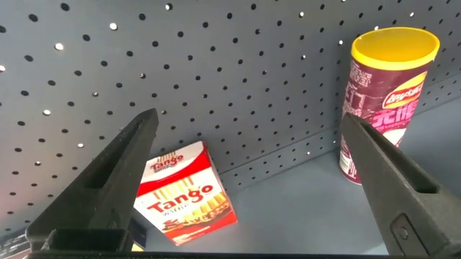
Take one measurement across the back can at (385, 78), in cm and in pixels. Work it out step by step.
True size: about 8.0 cm
Endpoints: (351, 66), (420, 91)
Apparent size = sqrt((420 - 351)^2 + (91 - 66)^2) = 73 px
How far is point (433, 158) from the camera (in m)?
0.356
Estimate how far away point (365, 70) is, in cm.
23.3
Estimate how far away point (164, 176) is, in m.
0.268
